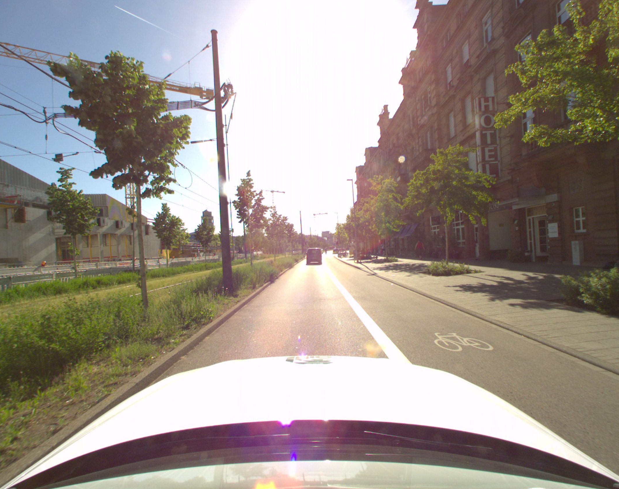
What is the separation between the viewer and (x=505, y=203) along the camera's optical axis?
15333mm

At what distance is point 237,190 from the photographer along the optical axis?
15269 mm

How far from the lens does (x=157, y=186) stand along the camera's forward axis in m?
6.12

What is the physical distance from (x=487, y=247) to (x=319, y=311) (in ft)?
53.5

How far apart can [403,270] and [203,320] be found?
12870mm

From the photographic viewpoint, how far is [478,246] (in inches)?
788

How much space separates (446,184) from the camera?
42.1 ft

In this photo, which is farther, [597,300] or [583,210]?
[583,210]

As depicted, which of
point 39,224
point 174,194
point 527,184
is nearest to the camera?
point 174,194

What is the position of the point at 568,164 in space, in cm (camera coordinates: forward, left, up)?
(1253, -1128, 344)

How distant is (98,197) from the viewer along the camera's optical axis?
2603 inches

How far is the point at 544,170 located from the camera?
13.3m

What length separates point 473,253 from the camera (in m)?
20.3

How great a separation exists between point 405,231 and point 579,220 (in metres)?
20.1

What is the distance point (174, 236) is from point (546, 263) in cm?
2652

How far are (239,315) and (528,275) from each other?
10619 mm

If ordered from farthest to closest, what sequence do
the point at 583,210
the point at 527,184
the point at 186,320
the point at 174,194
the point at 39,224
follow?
the point at 39,224 → the point at 527,184 → the point at 583,210 → the point at 174,194 → the point at 186,320

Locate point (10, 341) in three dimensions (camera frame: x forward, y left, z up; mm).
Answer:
(3436, 3737, -1190)

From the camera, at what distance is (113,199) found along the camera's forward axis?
7217 cm

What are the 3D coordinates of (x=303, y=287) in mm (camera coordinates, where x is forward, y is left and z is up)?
(11674, 275, -1767)

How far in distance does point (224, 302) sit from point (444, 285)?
25.1 ft

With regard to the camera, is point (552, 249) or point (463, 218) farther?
point (463, 218)
